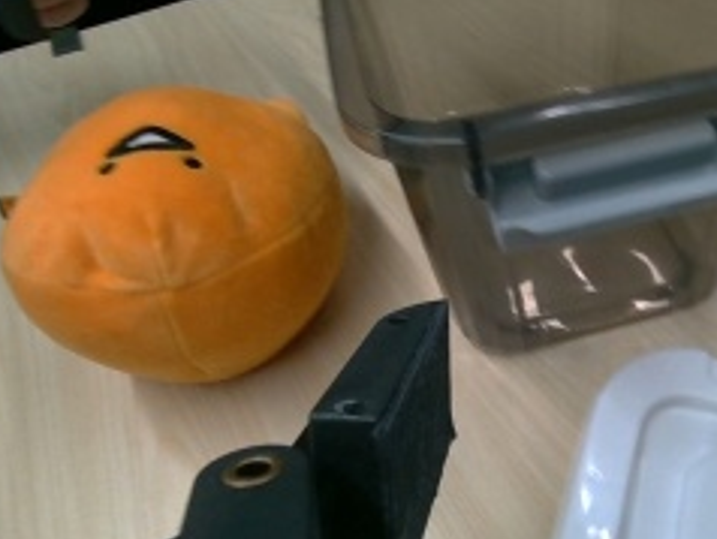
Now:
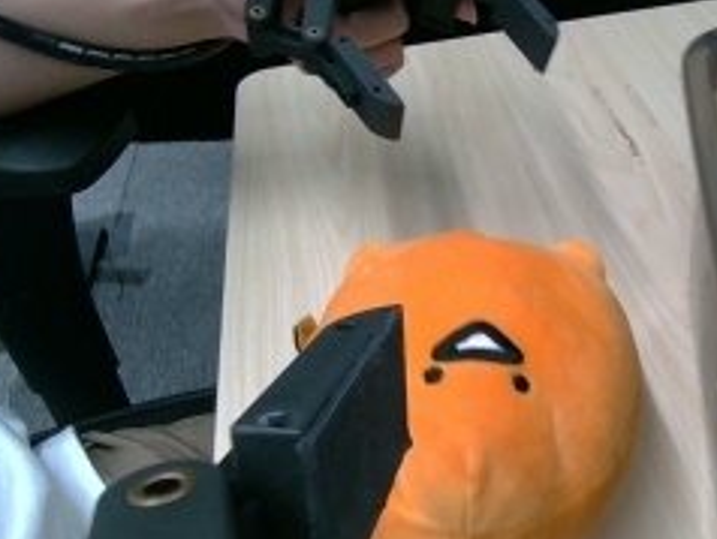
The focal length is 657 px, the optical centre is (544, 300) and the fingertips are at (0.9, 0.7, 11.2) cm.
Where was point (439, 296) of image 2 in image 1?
[111, 119]
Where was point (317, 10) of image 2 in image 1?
out of view
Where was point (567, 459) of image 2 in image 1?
[250, 216]
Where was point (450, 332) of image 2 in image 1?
[120, 137]
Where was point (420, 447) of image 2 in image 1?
[103, 219]
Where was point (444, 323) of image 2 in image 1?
[114, 132]
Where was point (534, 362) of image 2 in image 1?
[205, 149]
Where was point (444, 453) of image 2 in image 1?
[125, 218]
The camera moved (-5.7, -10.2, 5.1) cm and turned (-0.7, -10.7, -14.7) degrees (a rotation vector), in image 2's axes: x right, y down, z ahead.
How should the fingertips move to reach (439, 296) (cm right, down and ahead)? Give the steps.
In image 1: (111, 119)
Lens distortion: small
Corrected for the turn = (111, 119) rotated by (0.7, 10.7, 14.7) degrees = (320, 46)
Parallax in y = 46 - 296 = -250 px
Pixels from centre = 46 - 300 = -254 px
Depth = (focal length × move down - pixels from centre × move ahead) / parallax = (657 × (-10.2) - (-254) × 5.1) / (-250) = (-6701.4 - (-1295.4)) / (-250) = -5406 / (-250) = 21.6 cm
Right of the camera = (x - centre x) × depth / focal length = (439 - 544) × 21.6 / 657 = -3.5 cm
Down from the camera = (y - centre y) × depth / focal length = (296 - 300) × 21.6 / 657 = -0.1 cm
From the fingertips = (right, down, depth) - fingertips = (-3.5, -0.1, 21.6) - (0.9, 0.7, 11.2) = (-4.4, -0.8, 10.4) cm
Between the fingers? no
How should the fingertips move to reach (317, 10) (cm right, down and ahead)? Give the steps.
In image 1: out of view, so can't triangulate
Depth by eye ≈ 26.4 cm
Right of the camera ≈ -9.2 cm
Down from the camera ≈ -11.8 cm
From the fingertips = (right, down, depth) - fingertips = (-9.2, -11.8, 26.4) - (0.9, 0.7, 11.2) = (-10.1, -12.5, 15.2) cm
Between the fingers? no
